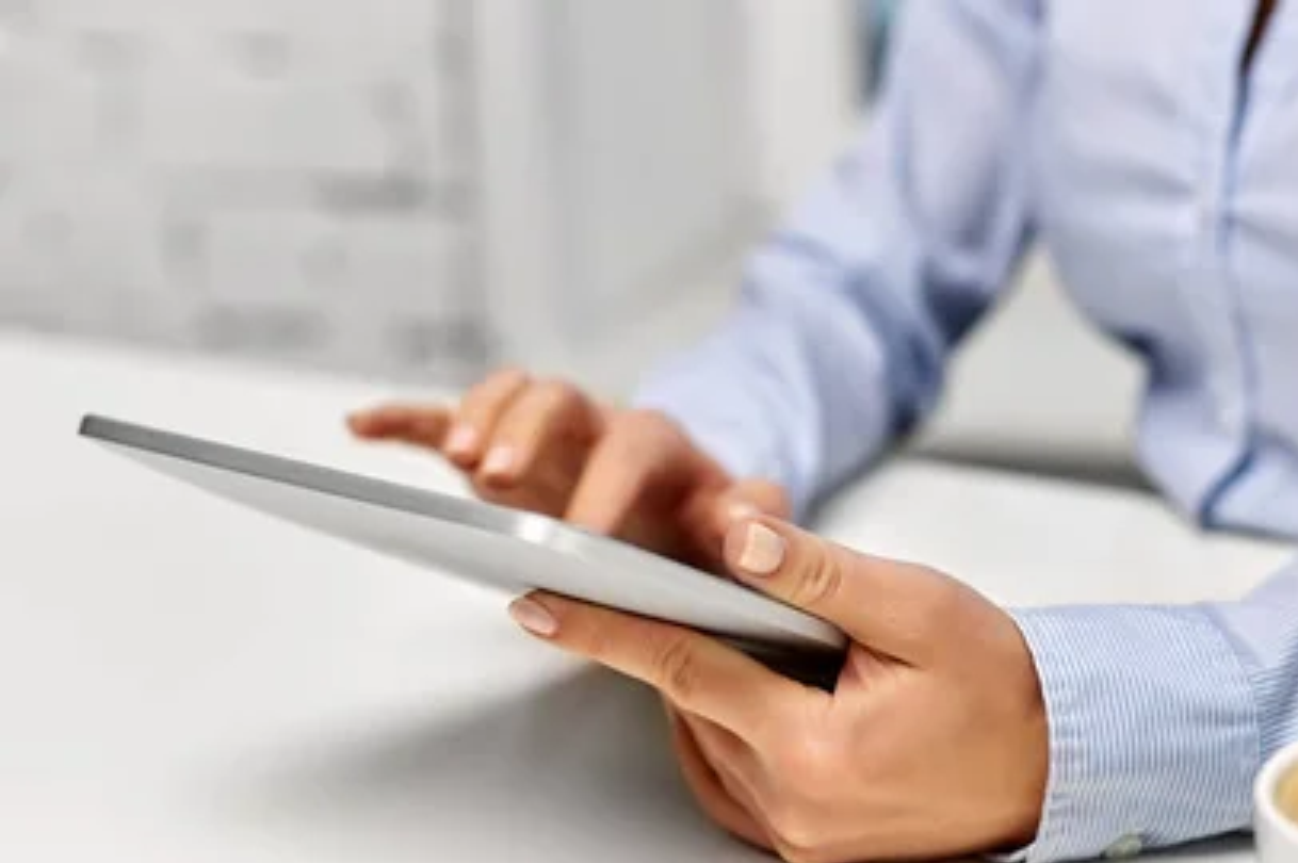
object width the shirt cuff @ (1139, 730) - 68 mm
